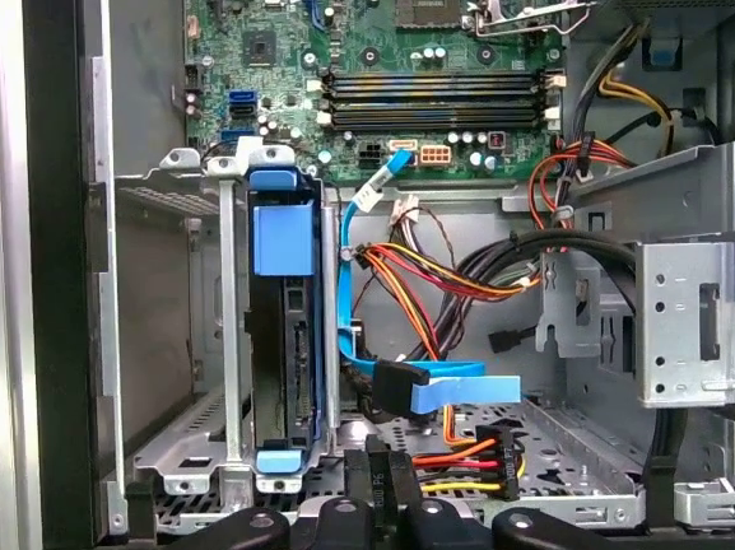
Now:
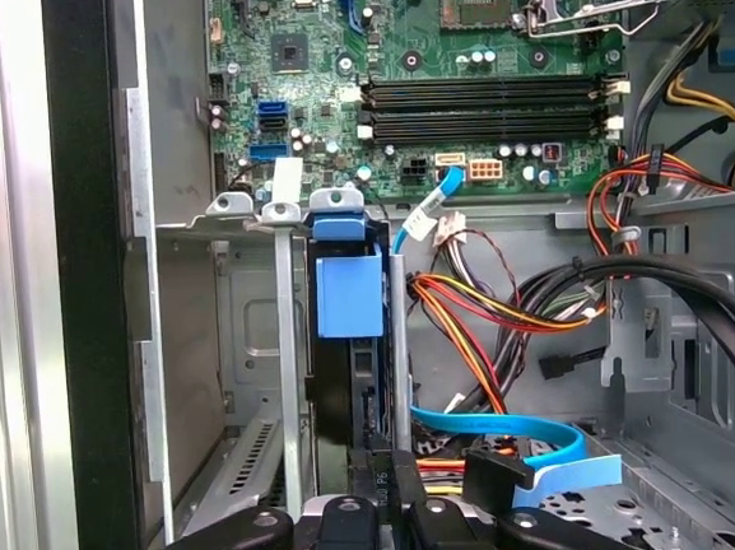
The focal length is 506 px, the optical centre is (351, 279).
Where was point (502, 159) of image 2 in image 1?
[451, 146]
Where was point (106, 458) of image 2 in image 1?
[64, 372]
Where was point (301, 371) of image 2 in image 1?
[240, 306]
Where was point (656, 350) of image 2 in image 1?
[588, 319]
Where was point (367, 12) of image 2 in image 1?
[329, 11]
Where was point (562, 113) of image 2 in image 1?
[506, 105]
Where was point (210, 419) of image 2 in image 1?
[177, 379]
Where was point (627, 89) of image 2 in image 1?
[563, 83]
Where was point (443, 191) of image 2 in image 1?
[390, 169]
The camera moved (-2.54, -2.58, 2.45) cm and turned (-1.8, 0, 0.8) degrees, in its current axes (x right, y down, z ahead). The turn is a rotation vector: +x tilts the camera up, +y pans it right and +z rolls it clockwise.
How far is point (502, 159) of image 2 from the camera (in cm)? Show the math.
Same point in image 1: (451, 146)
Lens distortion: small
Without the rotation = (451, 146) rotated by (1.8, 0, -0.8) degrees = (450, 127)
Disparity in x = 450 - 502 = -52 px
Pixels from centre = 450 - 351 = 99 px
Depth = (focal length * move right - pixels from centre * move ahead) / disparity = (506 * (-2.54) - 99 * 2.45) / (-52) = (-1285.24 - 242.55) / (-52) = -1527.79 / (-52) = 29.4 cm
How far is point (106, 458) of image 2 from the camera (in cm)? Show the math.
Same point in image 1: (64, 372)
Lens distortion: small
Without the rotation = (64, 372) rotated by (1.8, 0, -0.8) degrees = (67, 360)
Disparity in y = 360 - 458 = -98 px
Pixels from centre = 360 - 279 = 81 px
Depth = (focal length * move down - pixels from centre * move ahead) / disparity = (506 * (-2.58) - 81 * 2.45) / (-98) = (-1305.48 - 198.45) / (-98) = -1503.93 / (-98) = 15.3 cm
